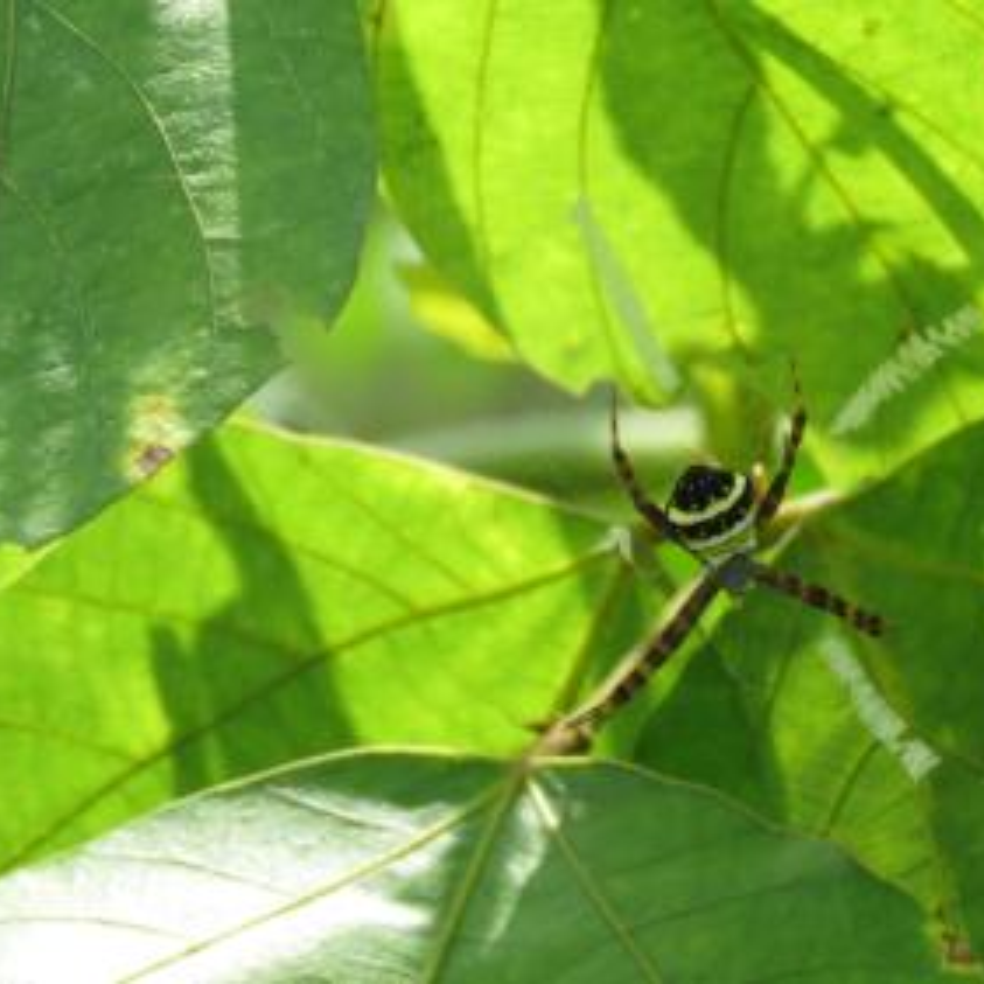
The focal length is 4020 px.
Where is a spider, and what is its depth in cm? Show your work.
Pixel: (719, 551)
Endpoints: (590, 730), (803, 400)
Size in the image = sqrt((803 - 590)**2 + (730 - 400)**2) = 393 px
Real size ~ 4.2 cm
Depth = focal length * real size / size in the image = 4020 * 4.2 / 393 = 43.0 cm
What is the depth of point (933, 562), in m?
0.430
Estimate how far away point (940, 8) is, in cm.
41.3
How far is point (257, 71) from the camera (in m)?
0.381
